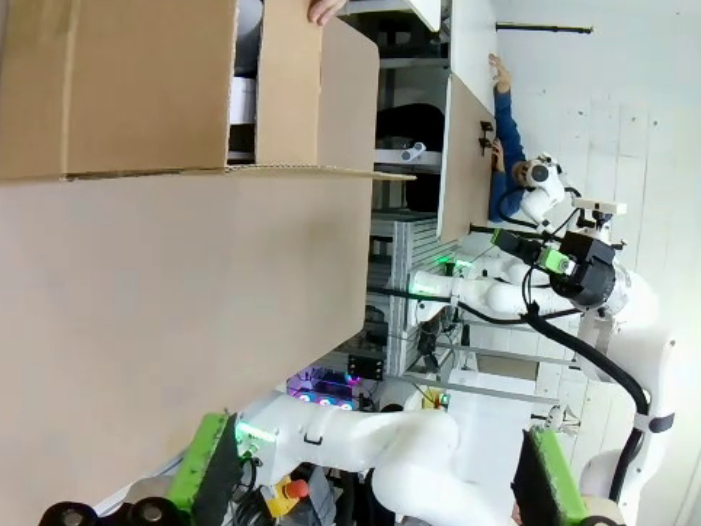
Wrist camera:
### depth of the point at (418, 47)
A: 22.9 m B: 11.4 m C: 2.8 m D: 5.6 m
C

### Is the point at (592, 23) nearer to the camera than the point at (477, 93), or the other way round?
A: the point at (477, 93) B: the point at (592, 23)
A

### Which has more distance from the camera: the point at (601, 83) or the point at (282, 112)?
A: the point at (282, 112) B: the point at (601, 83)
B

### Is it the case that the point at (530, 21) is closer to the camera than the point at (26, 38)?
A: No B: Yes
A

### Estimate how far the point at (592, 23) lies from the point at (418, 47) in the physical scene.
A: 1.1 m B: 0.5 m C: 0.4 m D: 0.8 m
A

